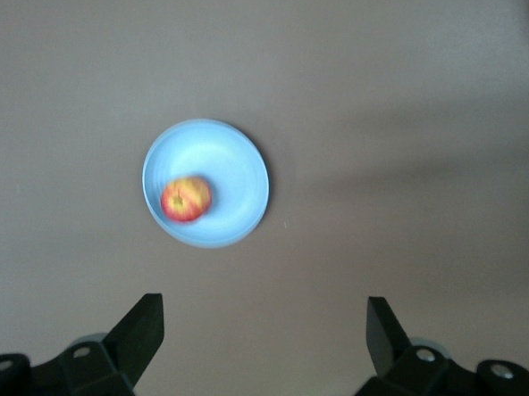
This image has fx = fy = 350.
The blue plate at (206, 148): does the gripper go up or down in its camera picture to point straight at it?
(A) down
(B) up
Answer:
(B) up
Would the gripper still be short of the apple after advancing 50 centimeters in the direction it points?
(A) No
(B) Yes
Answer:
(A) No
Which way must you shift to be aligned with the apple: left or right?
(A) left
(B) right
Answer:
(A) left
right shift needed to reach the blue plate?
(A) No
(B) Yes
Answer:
(A) No
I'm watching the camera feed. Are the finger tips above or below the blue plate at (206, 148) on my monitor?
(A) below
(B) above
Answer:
(A) below
